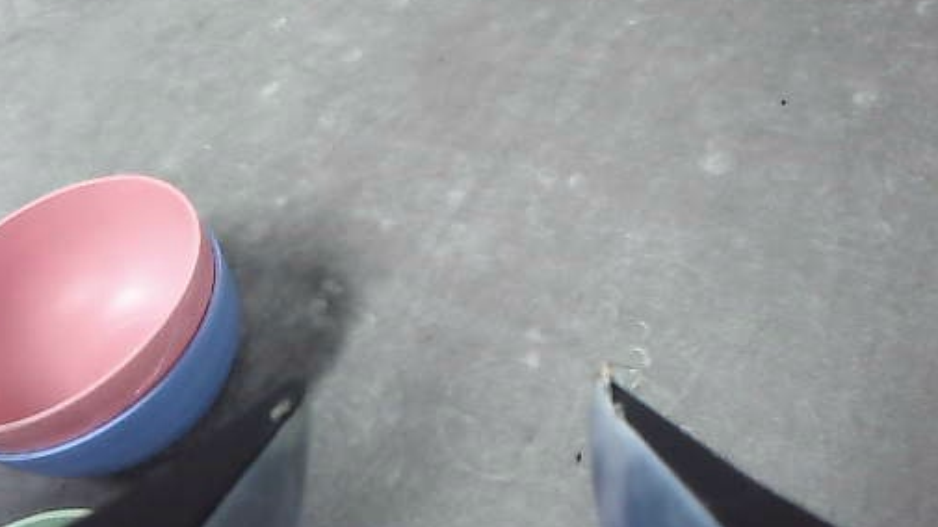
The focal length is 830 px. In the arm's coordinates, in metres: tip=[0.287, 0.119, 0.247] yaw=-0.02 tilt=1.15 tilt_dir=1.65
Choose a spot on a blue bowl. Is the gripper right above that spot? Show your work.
Blue bowl: at (162, 396)
Spot straight below the gripper: below the picture
Offset right in the picture ≈ -0.159 m
Offset up in the picture ≈ 0.127 m
Picture right, in the arm's axes = (cos(yaw), sin(yaw)) = (cos(-0.02), sin(-0.02)) = (1.000, -0.020)
Picture up, in the arm's axes = (-sin(yaw), cos(yaw)) = (0.020, 1.000)
Move = offset right * picture right + offset up * picture up = -0.159 * (1.000, -0.020) + 0.127 * (0.020, 1.000) = (-0.156, 0.130) m
Target = tip + move = (0.287, 0.119) + (-0.156, 0.130) = (0.131, 0.249) m
Distance to move = sqrt((-0.156)^2 + 0.130^2) = 0.203 m
Lined up (within 0.02 m)? 0.203 >= 0.02, so no
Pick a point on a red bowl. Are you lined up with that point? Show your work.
Red bowl: at (56, 301)
Spot straight below the gripper: below the picture
Offset right in the picture ≈ -0.255 m
Offset up in the picture ≈ 0.216 m
Picture right, in the arm's axes = (cos(yaw), sin(yaw)) = (cos(-0.02), sin(-0.02)) = (1.000, -0.020)
Picture up, in the arm's axes = (-sin(yaw), cos(yaw)) = (0.020, 1.000)
Move = offset right * picture right + offset up * picture up = -0.255 * (1.000, -0.020) + 0.216 * (0.020, 1.000) = (-0.251, 0.221) m
Target = tip + move = (0.287, 0.119) + (-0.251, 0.221) = (0.036, 0.340) m
Distance to move = sqrt((-0.251)^2 + 0.221^2) = 0.334 m
Lined up (within 0.02 m)? 0.334 >= 0.02, so no
